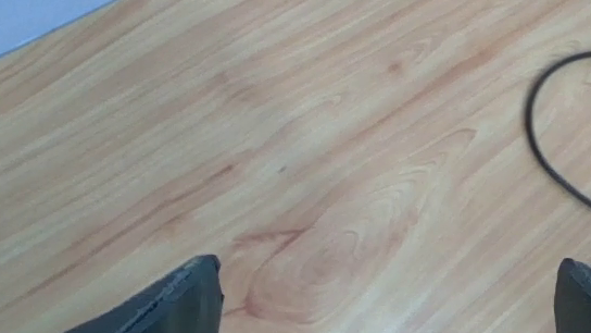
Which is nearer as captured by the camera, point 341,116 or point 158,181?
point 158,181

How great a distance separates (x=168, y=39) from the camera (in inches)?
13.56

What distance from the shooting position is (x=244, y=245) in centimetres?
32.8

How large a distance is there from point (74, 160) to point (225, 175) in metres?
0.065

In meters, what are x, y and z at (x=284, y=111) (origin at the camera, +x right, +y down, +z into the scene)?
(-0.004, -0.026, 0.348)

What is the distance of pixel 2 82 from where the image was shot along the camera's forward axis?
0.323 m

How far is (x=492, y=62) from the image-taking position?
381 millimetres

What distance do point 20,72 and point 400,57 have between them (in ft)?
0.590

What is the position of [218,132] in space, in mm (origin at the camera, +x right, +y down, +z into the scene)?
(-34, -16, 338)

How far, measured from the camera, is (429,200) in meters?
0.353

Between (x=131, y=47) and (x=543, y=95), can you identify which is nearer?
(x=131, y=47)

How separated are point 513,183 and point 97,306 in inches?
8.39

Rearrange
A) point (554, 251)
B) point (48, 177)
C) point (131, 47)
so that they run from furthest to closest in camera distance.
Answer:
1. point (554, 251)
2. point (131, 47)
3. point (48, 177)

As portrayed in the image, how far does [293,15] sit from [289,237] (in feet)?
0.369

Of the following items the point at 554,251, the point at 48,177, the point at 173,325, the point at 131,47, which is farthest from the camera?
the point at 554,251

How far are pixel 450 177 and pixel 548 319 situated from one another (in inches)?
3.54

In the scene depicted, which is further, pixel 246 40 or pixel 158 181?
pixel 246 40

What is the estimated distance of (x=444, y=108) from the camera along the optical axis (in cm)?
36.8

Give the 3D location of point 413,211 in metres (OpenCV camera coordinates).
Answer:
(0.060, 0.023, 0.350)

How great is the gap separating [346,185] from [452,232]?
6.0cm

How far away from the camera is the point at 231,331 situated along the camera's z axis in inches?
12.50

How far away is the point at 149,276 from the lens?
316 millimetres

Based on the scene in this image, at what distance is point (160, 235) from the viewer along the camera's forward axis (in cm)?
32.2
